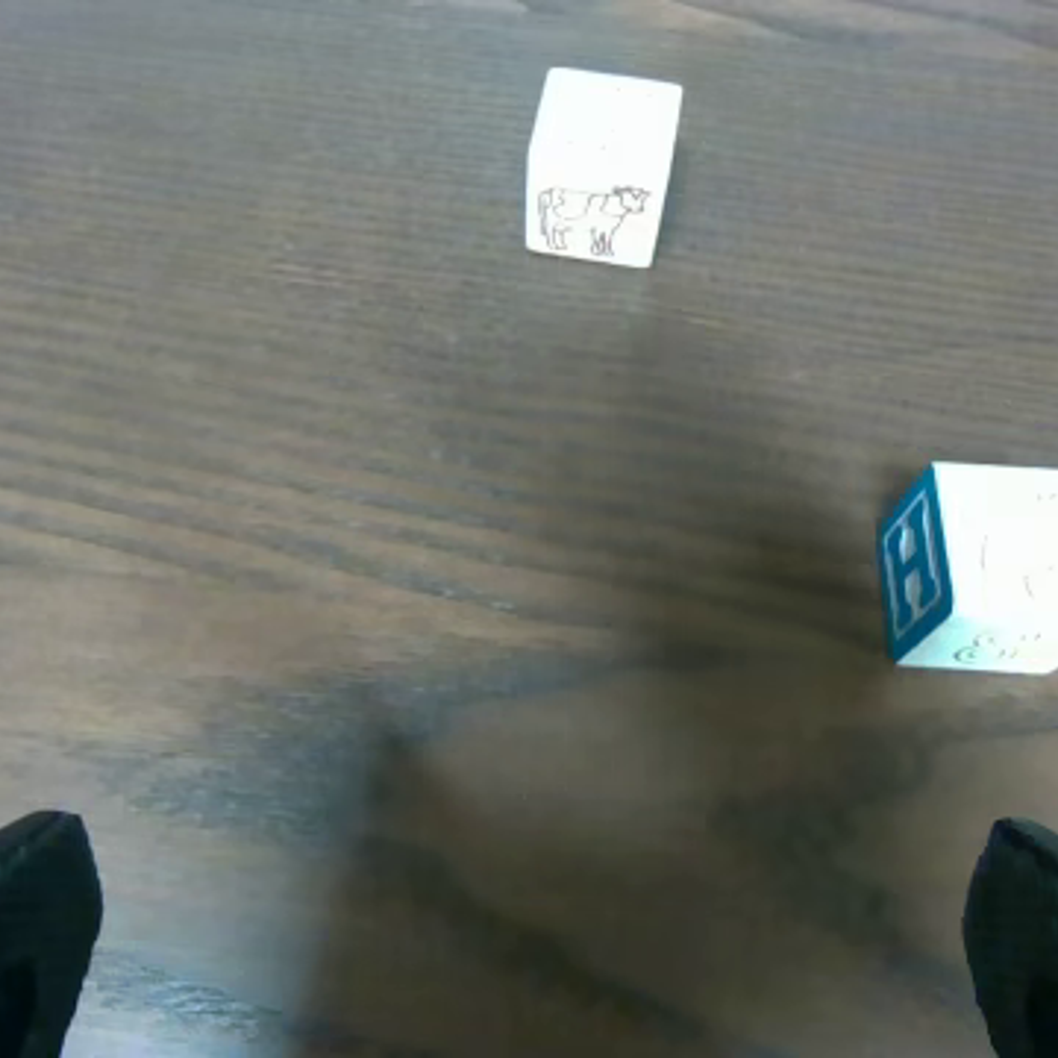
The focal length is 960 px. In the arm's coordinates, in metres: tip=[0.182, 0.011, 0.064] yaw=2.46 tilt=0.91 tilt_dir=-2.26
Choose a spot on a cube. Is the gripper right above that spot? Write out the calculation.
Cube: at (997, 548)
Spot straight below the gripper: (505, 925)
Offset right in the image: about 0.083 m
Offset up in the image: about 0.060 m
Image right, in the arm's axes = (cos(yaw), sin(yaw)) = (cos(2.46), sin(2.46)) = (-0.777, 0.630)
Image up, in the arm's axes = (-sin(yaw), cos(yaw)) = (-0.630, -0.777)
Move = offset right * image right + offset up * image up = 0.083 * (-0.777, 0.630) + 0.060 * (-0.630, -0.777) = (-0.102, 0.006) m
New position = tip + move = (0.182, 0.011) + (-0.102, 0.006) = (0.080, 0.017) m
Length of the move = sqrt((-0.102)^2 + 0.006^2) = 0.102 m
Lined up (within 0.02 m)? 0.102 >= 0.02, so no
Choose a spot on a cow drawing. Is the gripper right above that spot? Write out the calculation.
Cow drawing: at (571, 210)
Spot straight below the gripper: (505, 925)
Offset right in the image: about 0.011 m
Offset up in the image: about 0.147 m
Image right, in the arm's axes = (cos(yaw), sin(yaw)) = (cos(2.46), sin(2.46)) = (-0.777, 0.630)
Image up, in the arm's axes = (-sin(yaw), cos(yaw)) = (-0.630, -0.777)
Move = offset right * image right + offset up * image up = 0.011 * (-0.777, 0.630) + 0.147 * (-0.630, -0.777) = (-0.101, -0.107) m
New position = tip + move = (0.182, 0.011) + (-0.101, -0.107) = (0.081, -0.096) m
Length of the move = sqrt((-0.101)^2 + (-0.107)^2) = 0.147 m
Lined up (within 0.02 m)? 0.147 >= 0.02, so no
